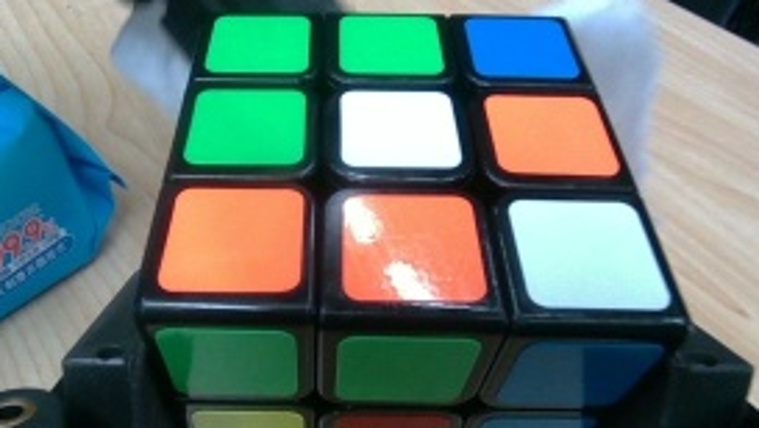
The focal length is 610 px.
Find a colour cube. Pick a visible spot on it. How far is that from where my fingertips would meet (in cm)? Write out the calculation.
Where the fingertips would meet: pixel (361, 307), depth ≈ 11.2 cm
Colour cube: pixel (410, 307), depth ≈ 5.4 cm
Forward = object depth - fingertip depth = 5.4 - 11.2 = -5.8 cm
Right of the fingertips ≈ 0.0 cm
Down from the fingertips ≈ -0.3 cm
Total distance = √(forward² + right² + down²) = √((-5.8)² + 0.0² + (-0.3)²) = 5.8 cm
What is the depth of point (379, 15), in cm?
8.2
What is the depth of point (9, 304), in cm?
19.6
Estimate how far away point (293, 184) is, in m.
0.06
